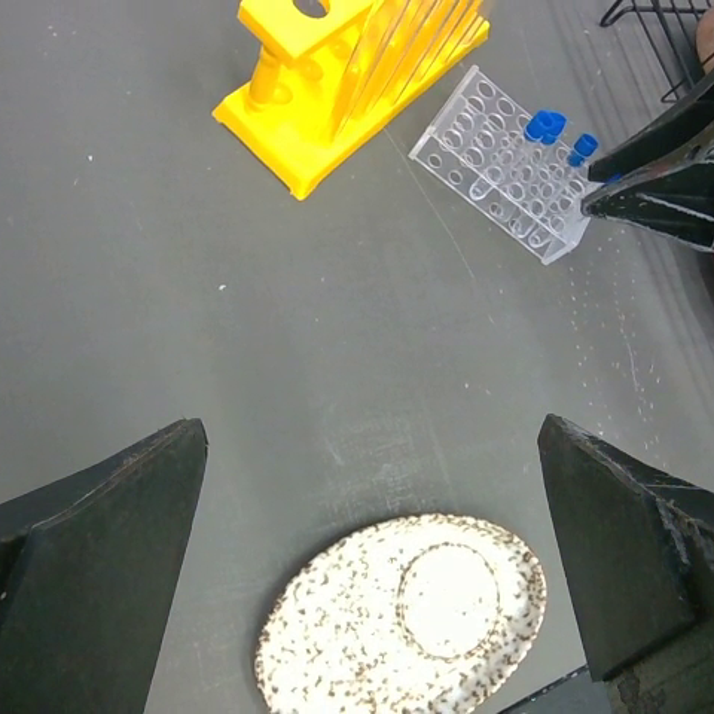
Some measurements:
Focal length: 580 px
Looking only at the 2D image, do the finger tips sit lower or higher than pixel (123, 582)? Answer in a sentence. The finger tips are higher in the 2D image.
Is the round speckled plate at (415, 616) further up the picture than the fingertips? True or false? False.
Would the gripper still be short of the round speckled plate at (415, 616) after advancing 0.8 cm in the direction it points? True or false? True
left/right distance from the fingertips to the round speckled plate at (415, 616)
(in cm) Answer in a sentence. Laterally, the round speckled plate at (415, 616) lies away from the gripper tips by 2.7 cm right.
